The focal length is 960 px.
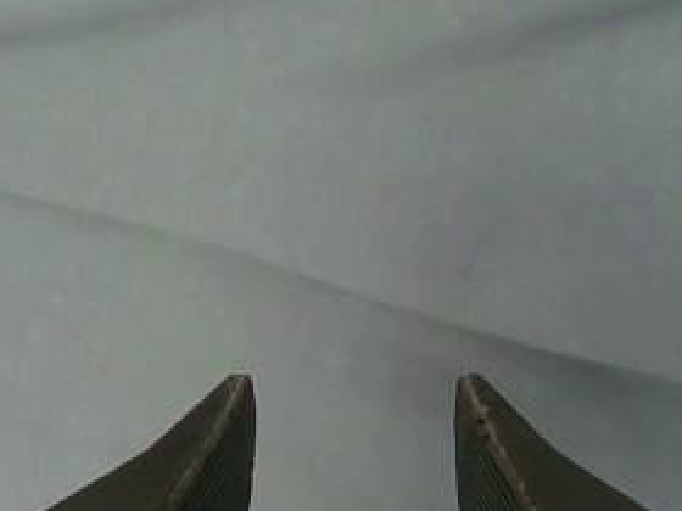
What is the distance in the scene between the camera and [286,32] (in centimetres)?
22.8

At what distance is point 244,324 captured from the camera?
232 millimetres

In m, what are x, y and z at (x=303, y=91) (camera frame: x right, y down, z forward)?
(-0.009, -0.039, 0.226)

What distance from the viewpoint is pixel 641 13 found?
0.654 feet

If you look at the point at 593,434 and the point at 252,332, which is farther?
the point at 252,332

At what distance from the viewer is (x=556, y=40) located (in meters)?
0.206

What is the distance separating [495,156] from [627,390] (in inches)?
2.27

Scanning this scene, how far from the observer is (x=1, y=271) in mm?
257

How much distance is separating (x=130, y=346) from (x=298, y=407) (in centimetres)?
4.8

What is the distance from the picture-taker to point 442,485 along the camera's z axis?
0.216m

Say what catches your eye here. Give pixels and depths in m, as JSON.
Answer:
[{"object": "shirt", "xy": [386, 93], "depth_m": 0.219}]

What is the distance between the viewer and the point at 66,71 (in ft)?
0.818

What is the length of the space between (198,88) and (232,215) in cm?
3.2

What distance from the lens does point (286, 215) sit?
0.749 feet

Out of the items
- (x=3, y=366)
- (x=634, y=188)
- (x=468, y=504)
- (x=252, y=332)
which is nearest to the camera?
(x=468, y=504)

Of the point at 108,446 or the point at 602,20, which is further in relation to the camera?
the point at 108,446

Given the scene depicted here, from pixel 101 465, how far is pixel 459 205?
0.115 m

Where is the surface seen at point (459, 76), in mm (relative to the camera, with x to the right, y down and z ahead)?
(26, -40, 213)
